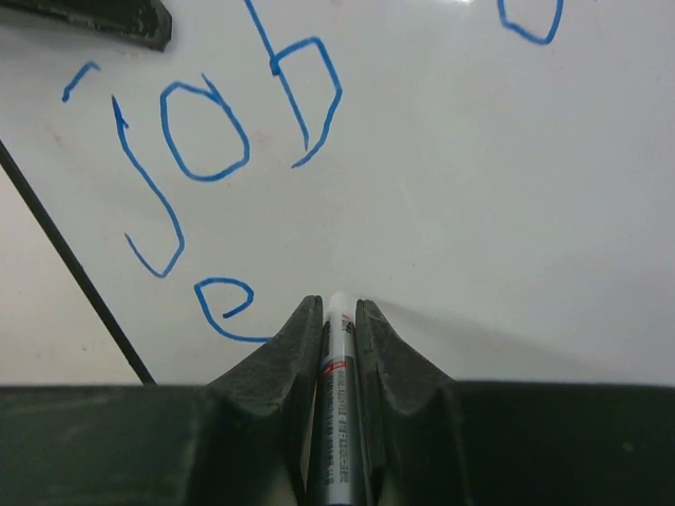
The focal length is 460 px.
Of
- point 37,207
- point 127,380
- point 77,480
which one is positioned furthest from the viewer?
point 127,380

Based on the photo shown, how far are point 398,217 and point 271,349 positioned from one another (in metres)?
0.108

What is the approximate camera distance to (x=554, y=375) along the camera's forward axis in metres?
0.212

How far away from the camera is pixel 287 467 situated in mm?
57

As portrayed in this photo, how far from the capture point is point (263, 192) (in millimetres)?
191

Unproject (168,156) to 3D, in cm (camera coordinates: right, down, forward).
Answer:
(-6.9, -3.9, 18.8)

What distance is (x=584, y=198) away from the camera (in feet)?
0.610

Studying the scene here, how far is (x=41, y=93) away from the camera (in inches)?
7.15

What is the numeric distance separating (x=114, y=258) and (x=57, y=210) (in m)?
0.030

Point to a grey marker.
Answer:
(336,380)

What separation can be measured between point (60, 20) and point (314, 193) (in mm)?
112

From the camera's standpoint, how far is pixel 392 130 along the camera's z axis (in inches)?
7.14

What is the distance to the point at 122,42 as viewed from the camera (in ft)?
0.575

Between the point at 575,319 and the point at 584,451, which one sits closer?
the point at 584,451

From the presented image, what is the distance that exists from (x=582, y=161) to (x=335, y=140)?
3.93 inches

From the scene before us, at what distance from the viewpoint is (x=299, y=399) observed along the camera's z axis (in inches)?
2.88

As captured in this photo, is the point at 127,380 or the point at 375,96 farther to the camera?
the point at 127,380

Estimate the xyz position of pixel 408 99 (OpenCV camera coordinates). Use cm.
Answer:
(2.8, -6.0, 17.8)
